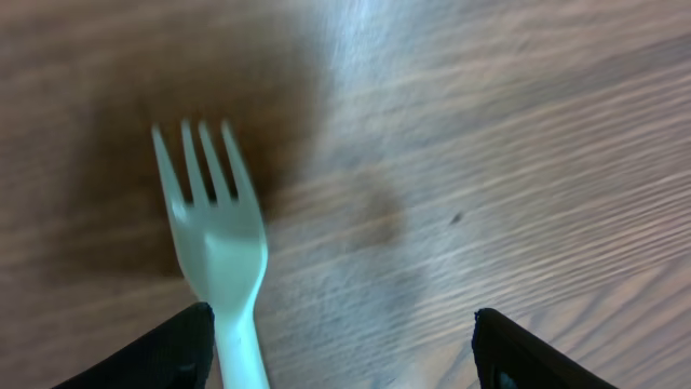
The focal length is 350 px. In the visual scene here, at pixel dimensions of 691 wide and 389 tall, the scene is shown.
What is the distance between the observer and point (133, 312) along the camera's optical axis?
10.8 centimetres

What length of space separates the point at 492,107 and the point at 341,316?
0.280ft

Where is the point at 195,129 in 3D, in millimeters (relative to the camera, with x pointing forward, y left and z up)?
(94, 41, 18)

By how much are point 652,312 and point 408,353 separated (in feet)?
0.375

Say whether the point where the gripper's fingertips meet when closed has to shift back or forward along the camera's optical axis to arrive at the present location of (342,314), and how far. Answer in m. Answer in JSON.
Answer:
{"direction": "forward", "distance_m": 0.028}

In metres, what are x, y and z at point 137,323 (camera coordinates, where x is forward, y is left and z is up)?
(0.110, 0.066, -0.040)

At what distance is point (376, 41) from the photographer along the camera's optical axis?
0.315ft

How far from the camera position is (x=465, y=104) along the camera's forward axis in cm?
10.7

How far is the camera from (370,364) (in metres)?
0.133

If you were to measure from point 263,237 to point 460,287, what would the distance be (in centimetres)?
7.4

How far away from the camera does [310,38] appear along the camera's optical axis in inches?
3.64

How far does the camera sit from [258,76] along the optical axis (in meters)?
0.093

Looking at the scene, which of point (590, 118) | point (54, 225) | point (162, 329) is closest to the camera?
point (162, 329)

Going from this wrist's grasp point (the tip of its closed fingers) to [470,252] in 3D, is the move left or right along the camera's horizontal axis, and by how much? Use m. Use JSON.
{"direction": "right", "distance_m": 0.045}

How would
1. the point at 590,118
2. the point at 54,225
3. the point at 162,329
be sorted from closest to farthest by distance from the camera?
the point at 162,329
the point at 54,225
the point at 590,118

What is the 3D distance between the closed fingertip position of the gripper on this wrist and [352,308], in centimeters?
2.9

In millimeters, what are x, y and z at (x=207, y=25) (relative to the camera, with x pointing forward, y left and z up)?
(87, 35, 43)

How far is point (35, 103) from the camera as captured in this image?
0.085 metres

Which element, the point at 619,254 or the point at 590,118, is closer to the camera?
the point at 590,118

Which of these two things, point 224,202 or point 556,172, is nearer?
point 224,202

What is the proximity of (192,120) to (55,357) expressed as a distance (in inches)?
3.44

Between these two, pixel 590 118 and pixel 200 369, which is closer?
pixel 200 369

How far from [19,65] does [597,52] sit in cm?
16.0

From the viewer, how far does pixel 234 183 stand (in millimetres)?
100

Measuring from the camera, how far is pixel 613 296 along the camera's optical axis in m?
0.147

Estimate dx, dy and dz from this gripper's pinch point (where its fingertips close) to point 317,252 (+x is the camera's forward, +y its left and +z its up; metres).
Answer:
(0.018, 0.008, 0.016)

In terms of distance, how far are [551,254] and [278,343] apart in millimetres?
106
